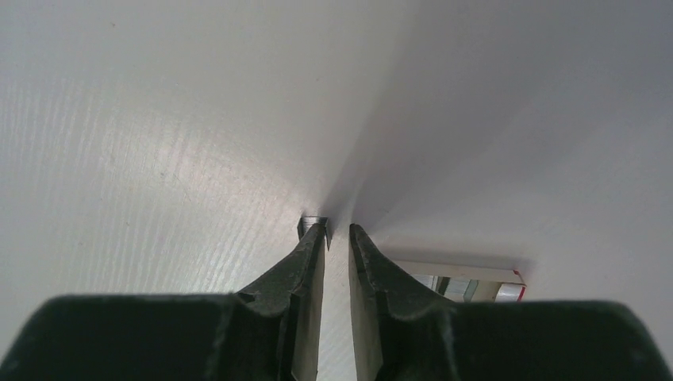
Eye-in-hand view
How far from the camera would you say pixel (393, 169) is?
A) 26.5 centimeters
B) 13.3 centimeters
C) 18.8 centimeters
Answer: B)
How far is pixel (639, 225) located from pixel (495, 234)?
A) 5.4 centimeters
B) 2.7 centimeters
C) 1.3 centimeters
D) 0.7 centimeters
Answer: A)
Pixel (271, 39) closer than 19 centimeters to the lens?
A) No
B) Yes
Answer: B)
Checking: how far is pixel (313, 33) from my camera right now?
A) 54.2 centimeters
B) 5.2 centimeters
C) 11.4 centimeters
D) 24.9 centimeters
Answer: C)
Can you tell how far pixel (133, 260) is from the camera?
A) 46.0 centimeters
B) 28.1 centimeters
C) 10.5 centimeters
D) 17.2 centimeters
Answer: D)
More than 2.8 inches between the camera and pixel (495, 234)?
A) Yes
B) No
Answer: A)
